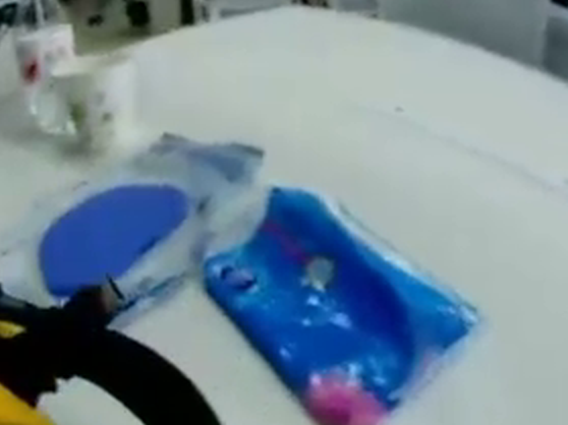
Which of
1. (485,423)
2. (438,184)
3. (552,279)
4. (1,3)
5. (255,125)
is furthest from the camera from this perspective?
(1,3)

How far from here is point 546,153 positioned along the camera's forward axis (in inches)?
16.60

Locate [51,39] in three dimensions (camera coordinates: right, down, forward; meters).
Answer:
(-0.207, -0.180, 0.350)

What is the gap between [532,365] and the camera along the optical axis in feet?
0.647

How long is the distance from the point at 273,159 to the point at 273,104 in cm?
12.1

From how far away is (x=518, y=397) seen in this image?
181 mm

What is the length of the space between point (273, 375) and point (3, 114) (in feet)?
1.686

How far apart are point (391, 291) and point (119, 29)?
4871 mm

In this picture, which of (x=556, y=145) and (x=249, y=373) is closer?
(x=249, y=373)

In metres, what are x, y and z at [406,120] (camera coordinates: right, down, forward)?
(0.127, -0.099, 0.432)

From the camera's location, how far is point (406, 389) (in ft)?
0.543

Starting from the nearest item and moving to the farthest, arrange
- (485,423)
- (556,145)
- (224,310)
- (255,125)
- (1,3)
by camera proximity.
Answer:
1. (485,423)
2. (224,310)
3. (255,125)
4. (556,145)
5. (1,3)

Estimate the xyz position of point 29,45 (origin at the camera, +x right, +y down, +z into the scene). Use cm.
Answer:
(-22.9, -17.7, 34.4)

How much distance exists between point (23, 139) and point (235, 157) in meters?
0.262

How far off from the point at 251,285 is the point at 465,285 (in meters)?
0.128

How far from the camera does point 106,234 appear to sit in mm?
249

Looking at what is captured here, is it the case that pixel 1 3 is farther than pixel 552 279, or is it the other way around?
pixel 1 3

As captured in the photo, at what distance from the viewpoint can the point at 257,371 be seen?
0.615 ft

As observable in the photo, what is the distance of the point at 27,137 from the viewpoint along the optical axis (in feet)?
1.331

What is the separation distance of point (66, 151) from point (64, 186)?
0.069 m

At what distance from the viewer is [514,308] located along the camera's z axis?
23.0 cm

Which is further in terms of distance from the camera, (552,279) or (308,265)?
(552,279)

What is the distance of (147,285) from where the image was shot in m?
0.221
